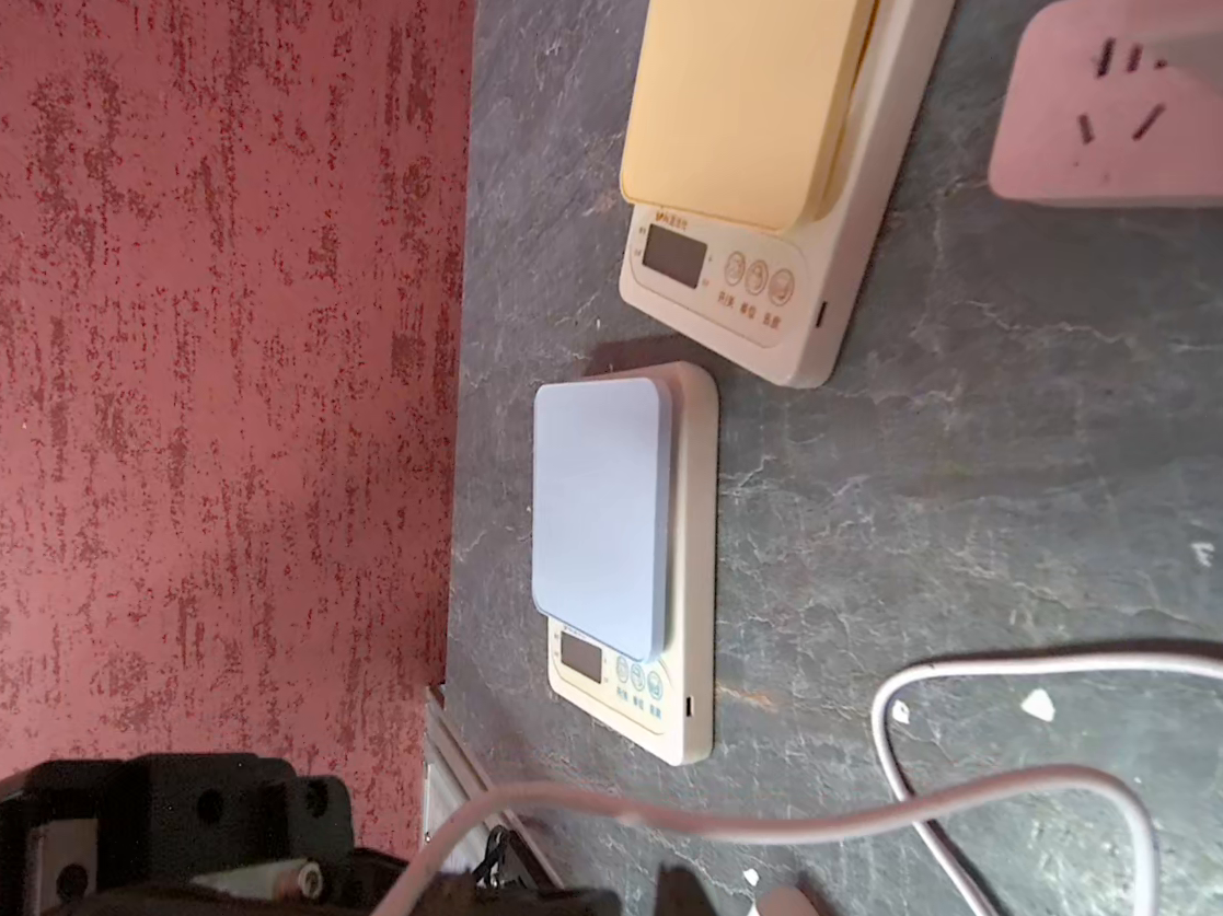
Measure the scale near (625, 432) for me, longest side. (Unit: m) Round it.
0.17 m.
From where this photo was taken, how far away is the scale near (625, 432) in m? Round it.
0.35 m.
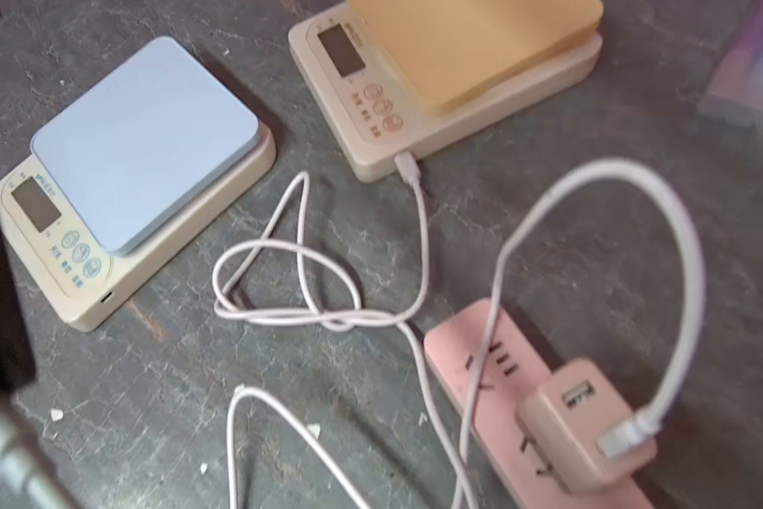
From where this photo was taken, how far away is the white charging plug near (570, 414) in m? Round it.
0.18 m.
